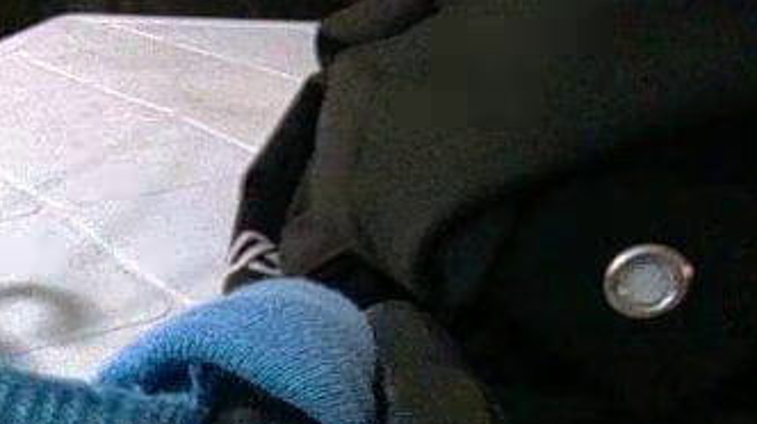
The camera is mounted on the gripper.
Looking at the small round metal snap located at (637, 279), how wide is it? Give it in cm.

roughly 1.4 centimeters

